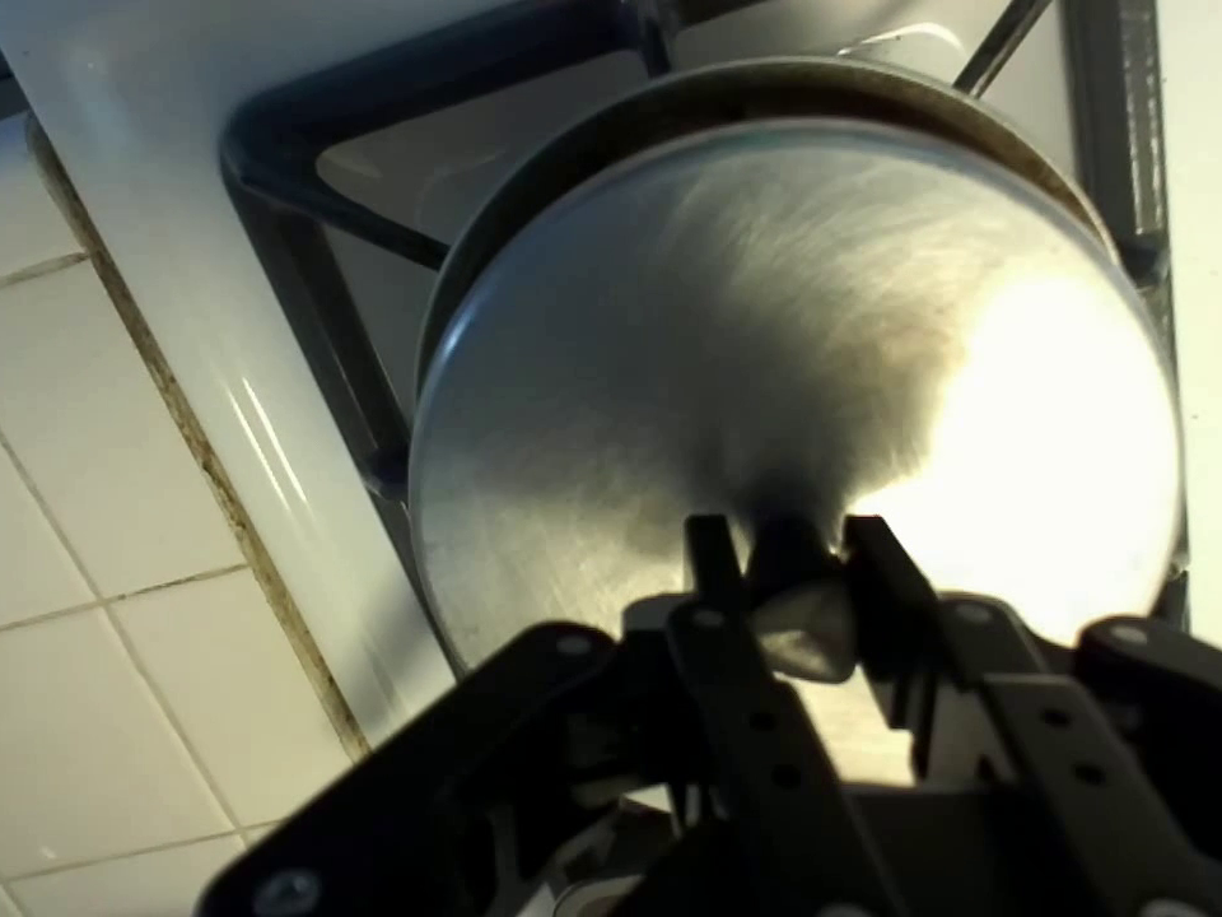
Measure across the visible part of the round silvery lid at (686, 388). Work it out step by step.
True size ≈ 14.1 cm
Opposite edges: (421, 398), (1167, 370)
Size in the image = √((1167 − 421)² + (398 − 370)²) = 747 px
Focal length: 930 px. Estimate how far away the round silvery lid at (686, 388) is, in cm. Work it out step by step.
Distance = focal length × true size ÷ size in the image = 930 × 14.1 ÷ 747 = 17.6 cm
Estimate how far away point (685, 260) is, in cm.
16.8
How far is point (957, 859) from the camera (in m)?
0.087
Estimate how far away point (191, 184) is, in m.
0.279
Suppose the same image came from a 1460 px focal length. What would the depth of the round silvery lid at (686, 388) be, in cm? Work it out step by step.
Distance = focal length × true size ÷ size in the image = 1460 × 14.1 ÷ 747 = 27.6 cm
